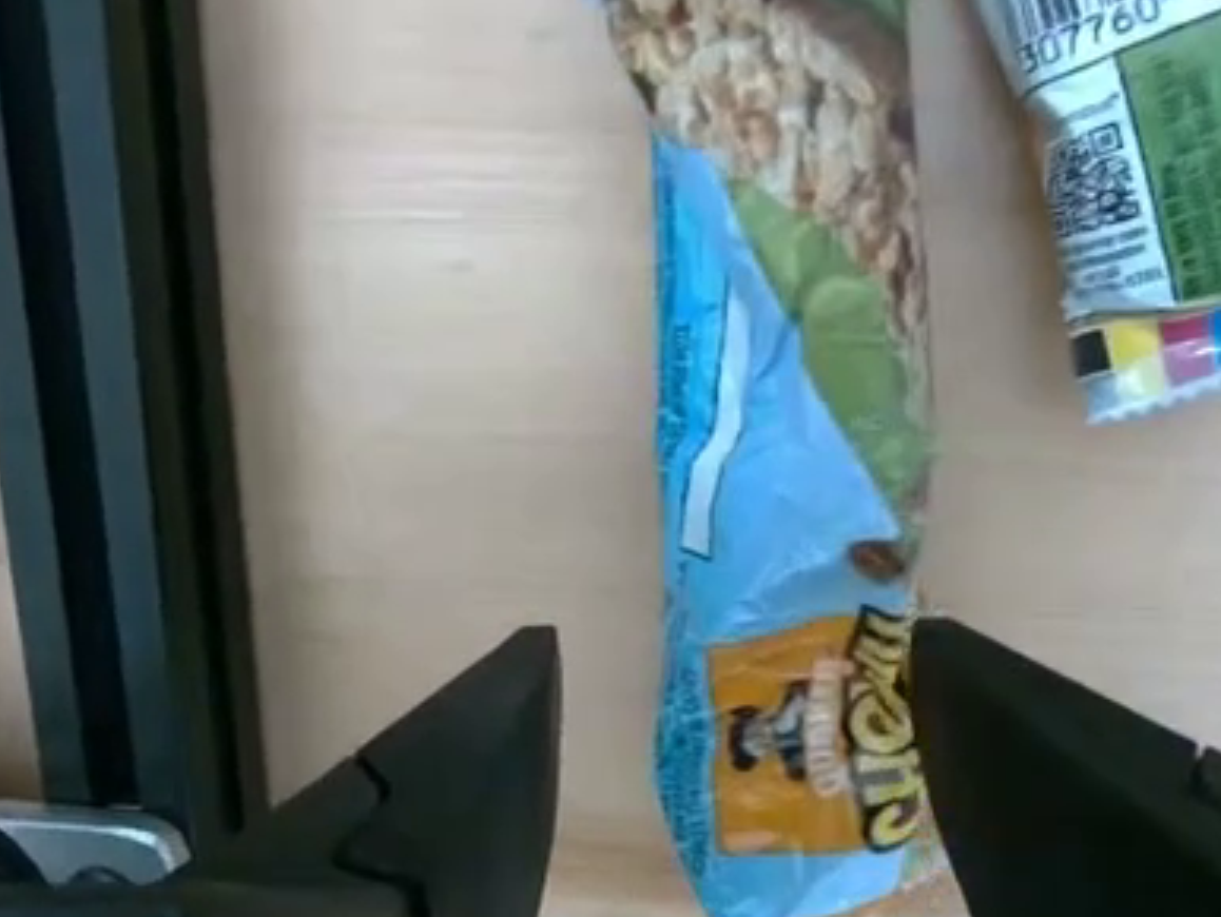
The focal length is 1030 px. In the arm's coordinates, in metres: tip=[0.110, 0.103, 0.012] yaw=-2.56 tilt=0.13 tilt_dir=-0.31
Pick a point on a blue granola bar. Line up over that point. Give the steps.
Blue granola bar: pixel (792, 437)
Spot straight below the gripper: (729, 651)
Error right in the picture ≈ 0.006 m
Error up in the picture ≈ 0.022 m
Picture right, in the arm's axes = (cos(yaw), sin(yaw)) = (cos(-2.56), sin(-2.56)) = (-0.836, -0.549)
Picture up, in the arm's axes = (-sin(yaw), cos(yaw)) = (0.549, -0.836)
Move = error right * picture right + error up * picture up = 0.006 * (-0.836, -0.549) + 0.022 * (0.549, -0.836) = (0.007, -0.022) m
Goal = tip + move = (0.110, 0.103) + (0.007, -0.022) = (0.117, 0.081) m
Length of the move = sqrt(0.007^2 + (-0.022)^2) = 0.023 m
Lined up before moving (within 0.02 m)? 0.023 >= 0.02, so no
